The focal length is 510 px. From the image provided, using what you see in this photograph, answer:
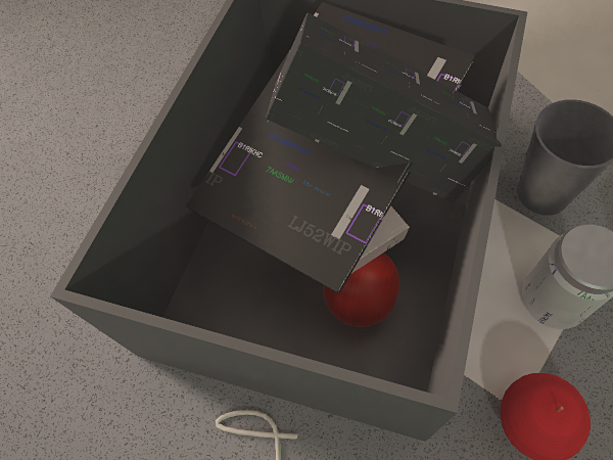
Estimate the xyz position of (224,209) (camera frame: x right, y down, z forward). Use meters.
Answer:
(-0.075, -0.019, 0.475)

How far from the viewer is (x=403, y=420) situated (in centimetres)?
40.7

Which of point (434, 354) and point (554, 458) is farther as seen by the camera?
point (434, 354)

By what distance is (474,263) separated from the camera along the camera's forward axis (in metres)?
0.371

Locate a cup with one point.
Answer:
(573, 143)

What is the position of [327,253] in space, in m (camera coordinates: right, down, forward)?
(0.018, 0.020, 0.434)

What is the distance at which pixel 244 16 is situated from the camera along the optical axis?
1.857ft

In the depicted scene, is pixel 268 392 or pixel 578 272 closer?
pixel 578 272

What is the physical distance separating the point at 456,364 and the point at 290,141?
253 mm

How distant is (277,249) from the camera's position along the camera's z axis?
0.448m

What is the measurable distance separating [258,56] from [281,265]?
0.260 metres

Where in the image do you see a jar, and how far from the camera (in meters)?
(577, 276), 0.419 meters

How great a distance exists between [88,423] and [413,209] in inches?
15.90

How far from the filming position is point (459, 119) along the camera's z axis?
416mm

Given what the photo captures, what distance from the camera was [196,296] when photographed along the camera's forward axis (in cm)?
56.0

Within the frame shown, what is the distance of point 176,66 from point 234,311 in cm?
38.0

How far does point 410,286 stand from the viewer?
1.783 feet

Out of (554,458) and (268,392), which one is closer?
(554,458)

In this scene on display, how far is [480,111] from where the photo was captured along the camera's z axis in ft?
1.475
